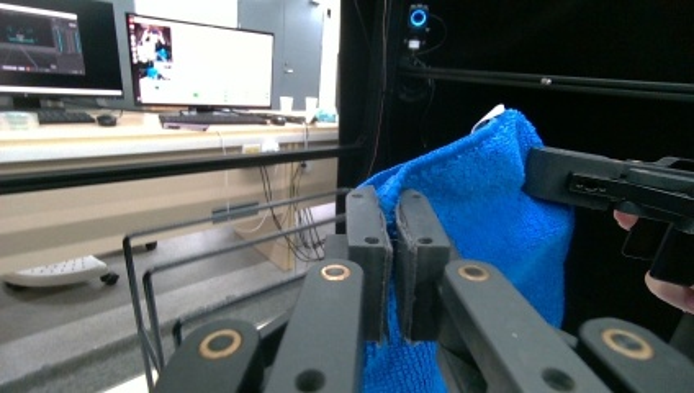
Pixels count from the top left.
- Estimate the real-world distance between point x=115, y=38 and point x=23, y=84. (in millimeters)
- ~352 mm.
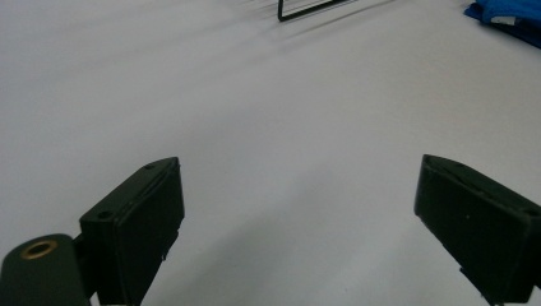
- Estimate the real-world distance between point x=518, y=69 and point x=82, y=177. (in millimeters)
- ~362 mm.
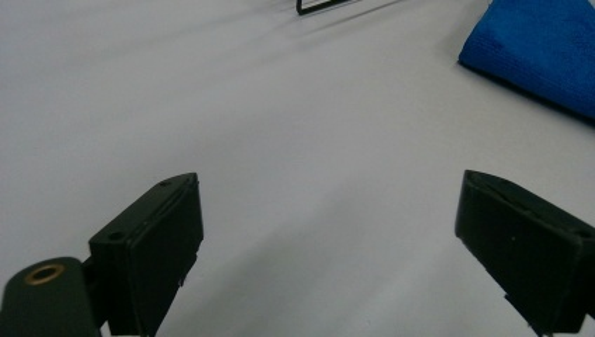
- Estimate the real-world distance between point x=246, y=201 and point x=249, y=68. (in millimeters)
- ~108 mm.
